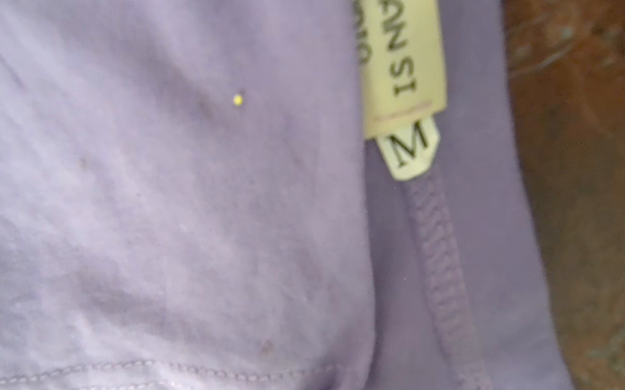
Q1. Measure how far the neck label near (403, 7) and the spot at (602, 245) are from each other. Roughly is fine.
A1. approx. 56mm

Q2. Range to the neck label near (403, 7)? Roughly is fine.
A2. approx. 64mm

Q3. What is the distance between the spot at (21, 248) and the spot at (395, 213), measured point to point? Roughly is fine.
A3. approx. 86mm

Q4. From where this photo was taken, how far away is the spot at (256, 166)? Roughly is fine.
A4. approx. 73mm

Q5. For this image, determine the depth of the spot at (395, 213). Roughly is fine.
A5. approx. 75mm

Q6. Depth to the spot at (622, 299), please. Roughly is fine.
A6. approx. 75mm

